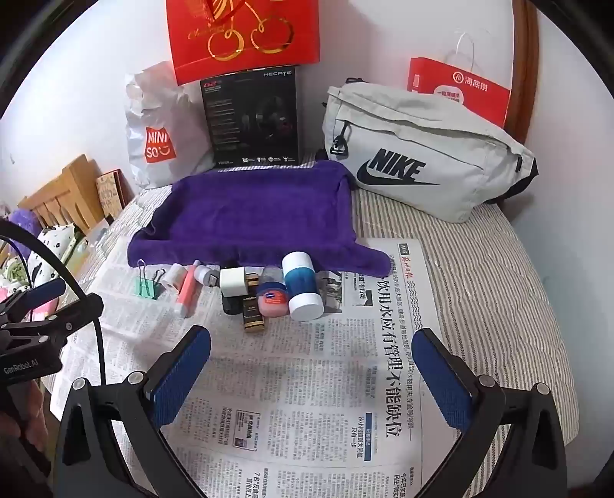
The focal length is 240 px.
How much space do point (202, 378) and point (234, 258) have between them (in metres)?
0.158

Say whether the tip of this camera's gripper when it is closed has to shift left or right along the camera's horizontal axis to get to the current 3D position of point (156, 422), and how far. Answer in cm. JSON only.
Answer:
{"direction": "left", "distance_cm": 4.9}

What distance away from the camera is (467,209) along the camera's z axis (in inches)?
13.23

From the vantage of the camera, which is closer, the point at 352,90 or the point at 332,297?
the point at 332,297

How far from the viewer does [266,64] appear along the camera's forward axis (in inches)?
13.00

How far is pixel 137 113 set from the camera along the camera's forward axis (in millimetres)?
302

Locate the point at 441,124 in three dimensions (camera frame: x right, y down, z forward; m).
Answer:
(0.206, -0.218, 0.290)

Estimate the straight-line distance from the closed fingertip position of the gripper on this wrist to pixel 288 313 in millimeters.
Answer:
136

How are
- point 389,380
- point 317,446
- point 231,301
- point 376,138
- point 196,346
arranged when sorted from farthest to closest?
point 376,138, point 231,301, point 389,380, point 317,446, point 196,346

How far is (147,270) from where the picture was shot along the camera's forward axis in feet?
1.013

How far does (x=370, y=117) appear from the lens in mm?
346

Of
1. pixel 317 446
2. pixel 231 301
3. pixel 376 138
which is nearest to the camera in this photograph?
pixel 317 446

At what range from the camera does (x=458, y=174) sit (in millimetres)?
302

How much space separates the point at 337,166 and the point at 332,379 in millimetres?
349

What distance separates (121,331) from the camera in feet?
0.749

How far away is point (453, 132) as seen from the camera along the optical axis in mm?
286

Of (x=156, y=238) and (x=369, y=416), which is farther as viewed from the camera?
(x=156, y=238)

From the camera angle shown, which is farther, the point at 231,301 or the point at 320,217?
the point at 320,217

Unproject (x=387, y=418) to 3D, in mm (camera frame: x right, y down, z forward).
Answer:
(70, 147, 176)

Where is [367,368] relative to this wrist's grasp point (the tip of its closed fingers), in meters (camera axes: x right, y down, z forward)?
(0.052, 0.067, 0.077)

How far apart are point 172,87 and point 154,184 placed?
250 mm

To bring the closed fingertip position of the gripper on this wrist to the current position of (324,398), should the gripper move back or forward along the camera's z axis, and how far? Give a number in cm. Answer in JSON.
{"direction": "forward", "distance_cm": 6.3}

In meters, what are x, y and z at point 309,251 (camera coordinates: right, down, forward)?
(-0.003, -0.010, 0.282)

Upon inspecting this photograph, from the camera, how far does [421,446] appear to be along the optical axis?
15.1 centimetres

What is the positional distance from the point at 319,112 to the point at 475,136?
0.357m

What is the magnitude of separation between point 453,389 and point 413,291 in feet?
0.721

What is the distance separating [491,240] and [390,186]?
0.708 ft
